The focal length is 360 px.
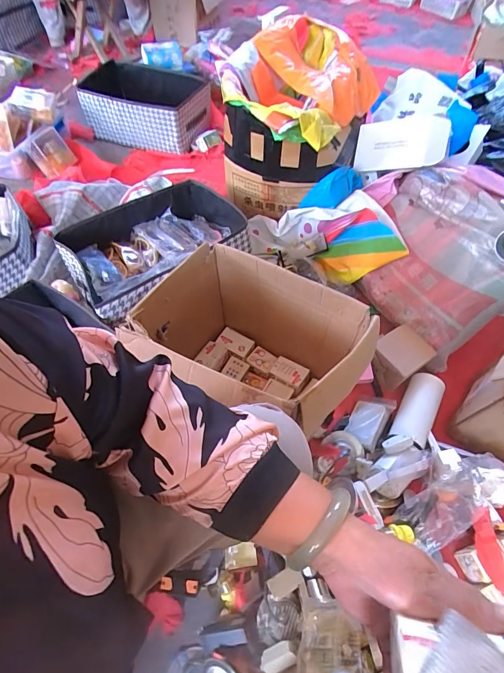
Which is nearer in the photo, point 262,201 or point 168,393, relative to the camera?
point 168,393

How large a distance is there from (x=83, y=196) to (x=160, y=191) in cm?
29.3

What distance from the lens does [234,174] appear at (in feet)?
3.34

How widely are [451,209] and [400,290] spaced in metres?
0.23

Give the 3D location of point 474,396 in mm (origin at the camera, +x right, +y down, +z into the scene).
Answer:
(490, 132, 795)

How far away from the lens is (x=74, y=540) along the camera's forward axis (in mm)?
242

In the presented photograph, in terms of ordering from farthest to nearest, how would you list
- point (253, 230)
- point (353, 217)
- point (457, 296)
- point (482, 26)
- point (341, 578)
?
point (482, 26) → point (253, 230) → point (353, 217) → point (457, 296) → point (341, 578)

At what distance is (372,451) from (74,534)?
0.68 metres

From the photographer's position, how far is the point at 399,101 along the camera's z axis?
3.918 feet

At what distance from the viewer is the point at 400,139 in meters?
0.96

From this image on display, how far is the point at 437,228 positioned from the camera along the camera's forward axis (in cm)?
90.4

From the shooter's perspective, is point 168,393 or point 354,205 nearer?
point 168,393

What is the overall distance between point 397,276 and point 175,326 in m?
0.56

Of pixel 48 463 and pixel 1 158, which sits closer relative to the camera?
pixel 48 463

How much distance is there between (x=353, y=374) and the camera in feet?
1.86

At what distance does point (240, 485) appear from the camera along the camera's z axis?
0.29 metres

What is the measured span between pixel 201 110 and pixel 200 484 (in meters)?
1.54

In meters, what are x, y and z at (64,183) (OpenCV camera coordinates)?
(-0.609, -0.496, 1.175)

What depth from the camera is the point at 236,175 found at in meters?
1.02

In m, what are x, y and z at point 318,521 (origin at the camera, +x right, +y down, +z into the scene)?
(0.053, 0.147, 0.286)

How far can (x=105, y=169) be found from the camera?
144.1 centimetres

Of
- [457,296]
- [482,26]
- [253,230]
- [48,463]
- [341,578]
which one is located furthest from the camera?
[482,26]

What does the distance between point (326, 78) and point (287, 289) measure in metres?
0.63
